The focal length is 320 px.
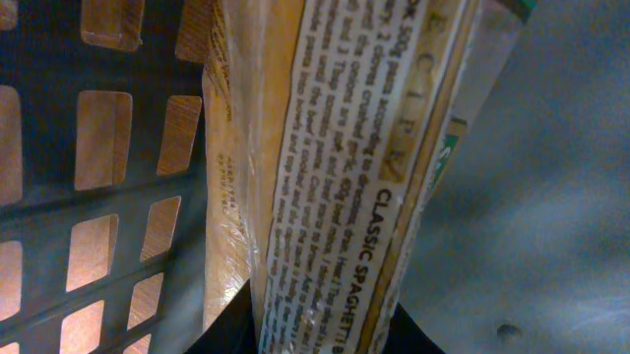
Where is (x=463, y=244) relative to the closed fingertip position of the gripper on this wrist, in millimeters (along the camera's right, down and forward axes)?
(59, -7, 31)

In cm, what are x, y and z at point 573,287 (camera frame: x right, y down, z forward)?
(9.3, 4.0, 11.4)

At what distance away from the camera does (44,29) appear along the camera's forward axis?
0.219 feet

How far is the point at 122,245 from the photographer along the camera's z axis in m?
0.111

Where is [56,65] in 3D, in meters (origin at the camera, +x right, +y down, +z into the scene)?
(-0.058, -0.025, 0.071)

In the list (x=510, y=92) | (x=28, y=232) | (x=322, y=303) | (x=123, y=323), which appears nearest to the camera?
(x=322, y=303)

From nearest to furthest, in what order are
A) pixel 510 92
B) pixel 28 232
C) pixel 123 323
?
pixel 28 232 → pixel 510 92 → pixel 123 323

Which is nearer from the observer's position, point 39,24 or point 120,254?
point 39,24

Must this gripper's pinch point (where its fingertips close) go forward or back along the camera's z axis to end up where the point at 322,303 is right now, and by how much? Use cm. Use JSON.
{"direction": "back", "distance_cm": 3.5}

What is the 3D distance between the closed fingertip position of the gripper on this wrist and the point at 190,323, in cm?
9.2

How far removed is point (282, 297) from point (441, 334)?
0.107 meters

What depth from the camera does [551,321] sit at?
0.119m

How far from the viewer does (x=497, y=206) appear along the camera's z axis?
117 mm

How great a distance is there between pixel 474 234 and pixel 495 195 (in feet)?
0.058

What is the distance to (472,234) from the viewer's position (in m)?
0.123

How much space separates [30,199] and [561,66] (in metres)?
0.156

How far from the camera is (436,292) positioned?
0.135m

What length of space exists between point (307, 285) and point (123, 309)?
4.15 inches

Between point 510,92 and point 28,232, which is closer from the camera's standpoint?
point 28,232

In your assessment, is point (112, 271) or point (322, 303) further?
point (112, 271)

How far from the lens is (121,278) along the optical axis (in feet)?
0.389

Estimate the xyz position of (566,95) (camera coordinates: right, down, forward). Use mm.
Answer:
(80, -26, 101)

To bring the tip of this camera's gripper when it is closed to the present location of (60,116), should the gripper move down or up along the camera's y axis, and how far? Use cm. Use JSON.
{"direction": "up", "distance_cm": 4.9}

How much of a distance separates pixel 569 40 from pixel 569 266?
7.7 centimetres

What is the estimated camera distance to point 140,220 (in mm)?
112

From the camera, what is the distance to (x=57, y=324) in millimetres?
105

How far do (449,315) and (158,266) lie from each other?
0.123m
